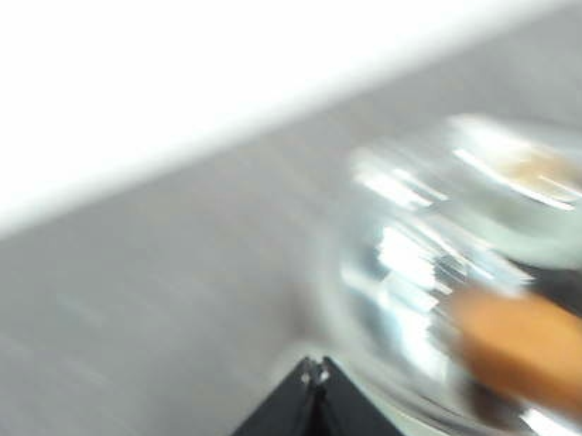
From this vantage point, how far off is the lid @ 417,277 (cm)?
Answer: approximately 42.7 cm
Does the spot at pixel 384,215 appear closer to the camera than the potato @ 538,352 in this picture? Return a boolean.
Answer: false
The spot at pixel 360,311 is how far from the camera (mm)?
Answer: approximately 374 mm
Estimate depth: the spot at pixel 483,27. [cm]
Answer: approximately 88.3 cm
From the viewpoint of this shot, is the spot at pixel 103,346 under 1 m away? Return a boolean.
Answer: true
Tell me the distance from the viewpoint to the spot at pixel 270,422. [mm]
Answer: approximately 98 mm
